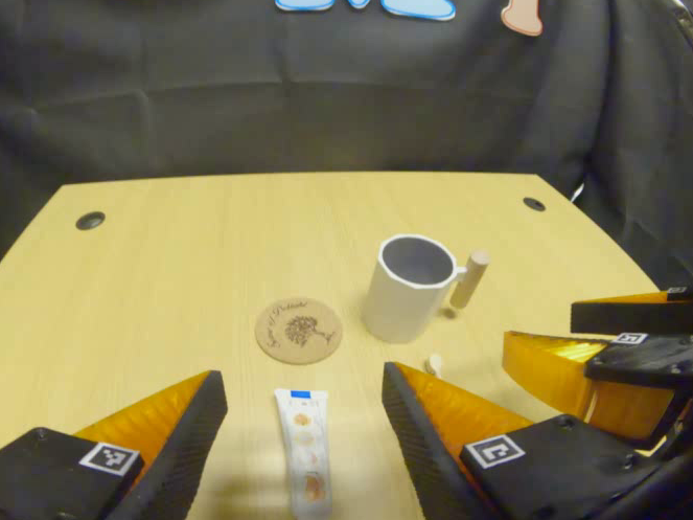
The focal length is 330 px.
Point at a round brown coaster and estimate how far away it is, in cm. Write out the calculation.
Location: (296, 322)
Edge pixels: (255, 331), (341, 331)
Span in the image = 341 - 255 = 86 px
True span ≈ 10.1 cm
Distance = focal length · true span / span in the image = 330 · 10.1 / 86 = 38.8 cm
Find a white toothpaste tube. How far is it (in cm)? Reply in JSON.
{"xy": [301, 404], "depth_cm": 28.7}
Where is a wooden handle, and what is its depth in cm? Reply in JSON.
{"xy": [478, 263], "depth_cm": 32.1}
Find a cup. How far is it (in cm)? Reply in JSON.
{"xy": [417, 270], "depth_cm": 35.1}
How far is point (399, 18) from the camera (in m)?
0.595
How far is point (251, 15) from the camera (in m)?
0.569
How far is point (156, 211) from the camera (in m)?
0.571
